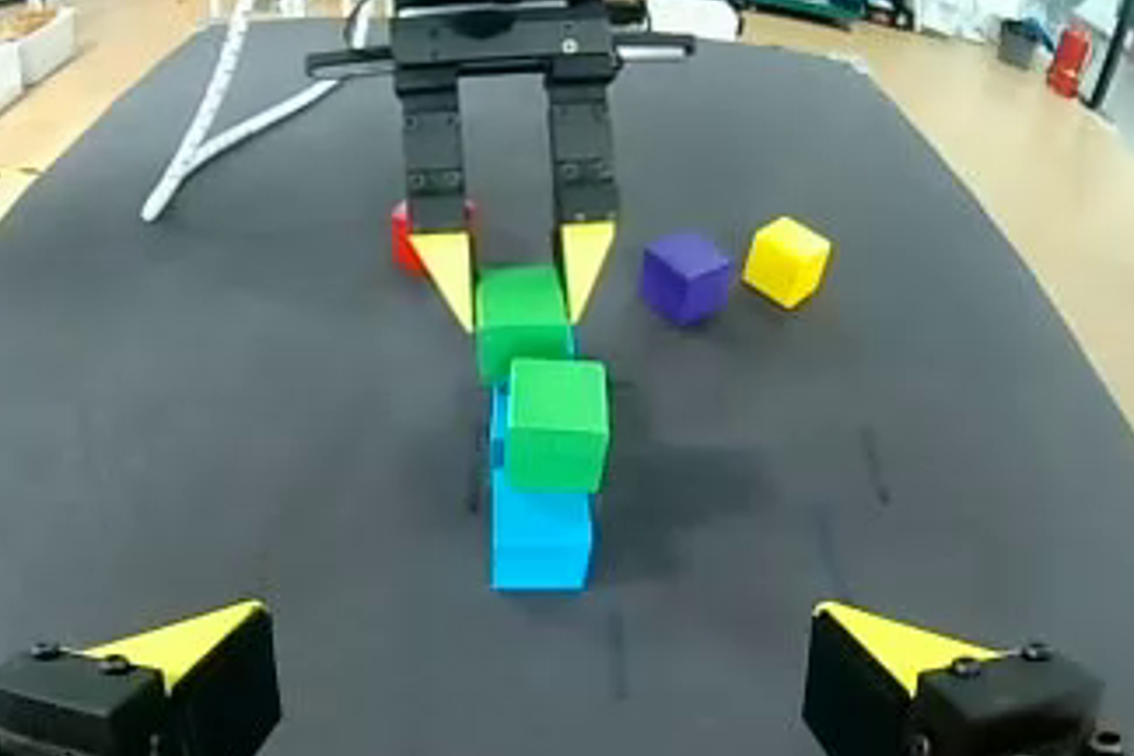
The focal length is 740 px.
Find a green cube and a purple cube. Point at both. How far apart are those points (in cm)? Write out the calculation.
Green cube: at (558, 397), depth ≈ 22.3 cm
Purple cube: at (680, 274), depth ≈ 33.1 cm
Offset in the image plane ≈ 7.3 cm
Depth offset = 33.1 − 22.3 = 10.8 cm
Distance = √(offset in the image plane² + depth offset²) = √(7.3² + 10.8²) = 13.0 cm
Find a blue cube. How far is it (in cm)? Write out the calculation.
Pixel: (540, 530)
Edges: (491, 530), (593, 530)
Size in pixels = 593 − 491 = 102 px
Actual size ≈ 3.1 cm
Distance = focal length × actual size / size in pixels = 740 × 3.1 / 102 = 22.5 cm
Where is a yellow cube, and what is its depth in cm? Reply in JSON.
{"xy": [792, 257], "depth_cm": 35.3}
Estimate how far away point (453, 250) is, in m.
0.249
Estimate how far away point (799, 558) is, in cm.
25.5
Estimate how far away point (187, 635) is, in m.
0.085
